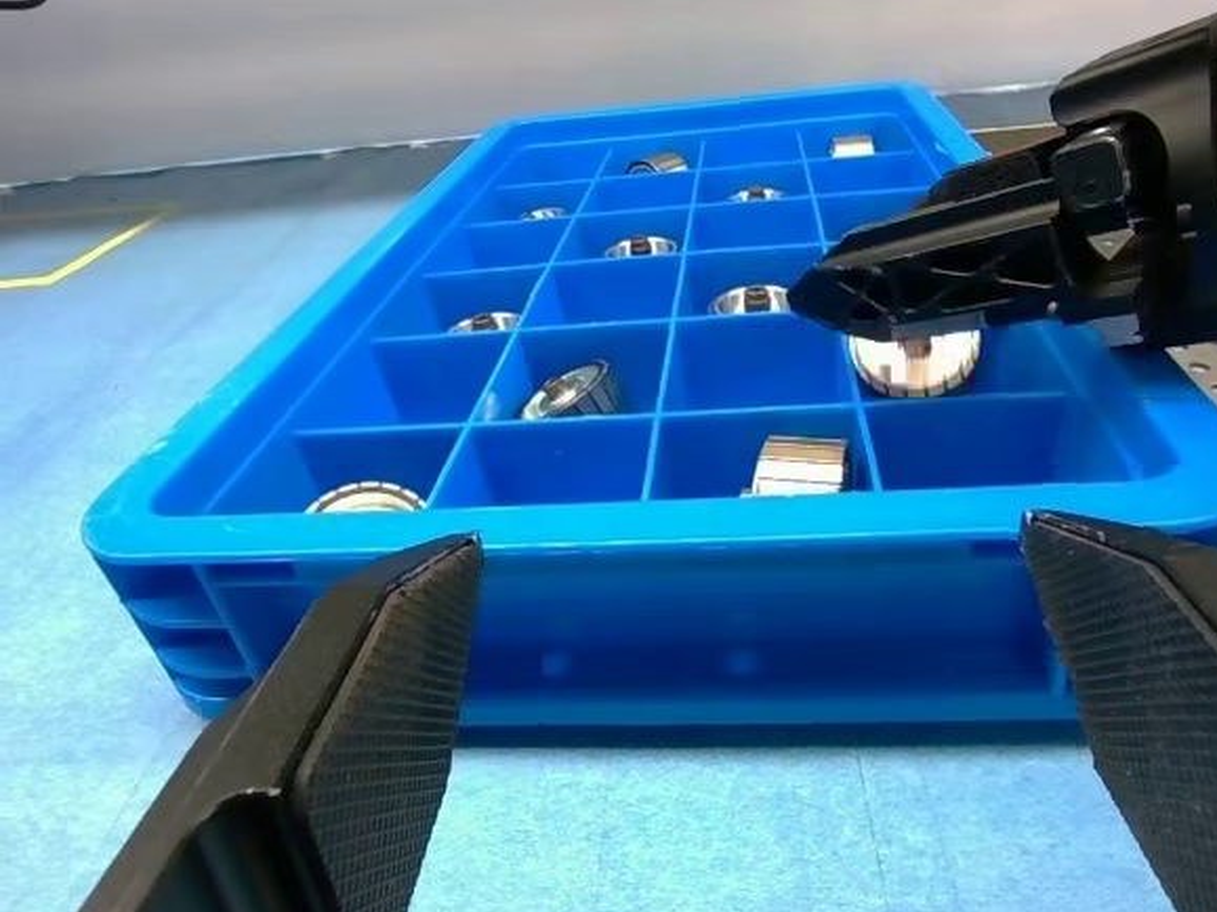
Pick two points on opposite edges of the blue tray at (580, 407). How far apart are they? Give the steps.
Physical size: about 23.0 cm
Opposite edges: (192, 412), (1208, 400)
Apparent size = sqrt((1208 - 192)^2 + (412 - 400)^2) = 1016 px
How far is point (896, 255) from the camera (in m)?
0.182
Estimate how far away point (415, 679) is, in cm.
8.2
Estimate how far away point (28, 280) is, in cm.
49.7
